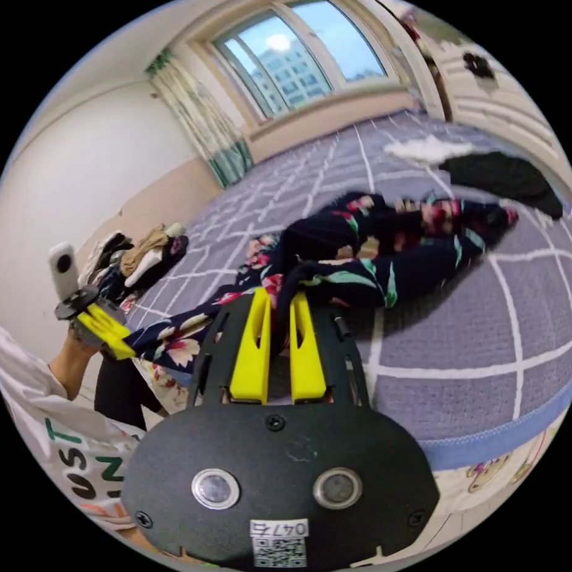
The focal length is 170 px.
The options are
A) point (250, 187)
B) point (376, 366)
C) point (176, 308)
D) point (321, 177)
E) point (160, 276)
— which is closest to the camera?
point (376, 366)

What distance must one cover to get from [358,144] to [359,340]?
120.2 centimetres

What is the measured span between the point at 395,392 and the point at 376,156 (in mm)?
847

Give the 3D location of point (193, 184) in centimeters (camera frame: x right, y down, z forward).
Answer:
(-115.9, -126.8, 176.5)

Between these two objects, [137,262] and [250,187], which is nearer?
[137,262]

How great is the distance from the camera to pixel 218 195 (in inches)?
73.88

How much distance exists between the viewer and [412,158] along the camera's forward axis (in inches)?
16.02

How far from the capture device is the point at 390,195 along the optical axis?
1.185ft

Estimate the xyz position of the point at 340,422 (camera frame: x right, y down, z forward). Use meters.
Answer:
(0.017, 0.043, 0.042)

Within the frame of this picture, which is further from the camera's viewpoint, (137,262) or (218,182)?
(218,182)

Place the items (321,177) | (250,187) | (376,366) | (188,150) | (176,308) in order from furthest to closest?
(188,150) → (250,187) → (321,177) → (176,308) → (376,366)

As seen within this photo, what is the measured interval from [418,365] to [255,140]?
248.2 centimetres

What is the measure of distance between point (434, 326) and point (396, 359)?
67 mm

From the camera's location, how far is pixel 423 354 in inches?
6.08

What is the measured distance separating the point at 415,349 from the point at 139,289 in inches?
48.67

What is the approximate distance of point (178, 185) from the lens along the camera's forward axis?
63.64 inches

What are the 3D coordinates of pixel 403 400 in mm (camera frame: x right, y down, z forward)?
(129, 125, 136)

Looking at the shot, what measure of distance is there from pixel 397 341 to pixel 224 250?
0.59 metres

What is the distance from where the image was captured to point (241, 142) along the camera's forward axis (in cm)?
169.1

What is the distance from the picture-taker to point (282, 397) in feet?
0.67

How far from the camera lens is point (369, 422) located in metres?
0.04

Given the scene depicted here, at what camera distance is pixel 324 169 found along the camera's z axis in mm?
726

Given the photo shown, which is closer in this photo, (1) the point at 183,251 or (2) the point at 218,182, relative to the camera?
(1) the point at 183,251
